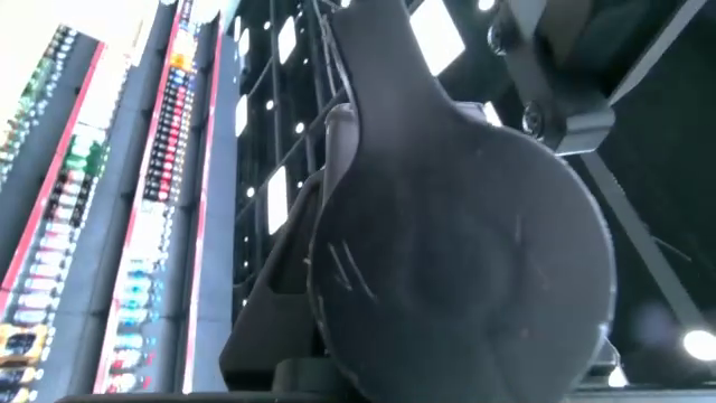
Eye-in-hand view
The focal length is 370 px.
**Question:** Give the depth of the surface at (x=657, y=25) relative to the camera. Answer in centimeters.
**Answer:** 14.0 cm

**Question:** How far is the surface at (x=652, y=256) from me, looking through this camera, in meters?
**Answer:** 1.803 m

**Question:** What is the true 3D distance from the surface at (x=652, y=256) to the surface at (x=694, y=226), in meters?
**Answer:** 0.299 m

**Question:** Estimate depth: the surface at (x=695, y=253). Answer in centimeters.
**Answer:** 182.9 cm

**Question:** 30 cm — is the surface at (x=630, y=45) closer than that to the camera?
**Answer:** Yes

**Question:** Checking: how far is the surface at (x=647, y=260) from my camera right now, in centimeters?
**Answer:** 181.8 cm

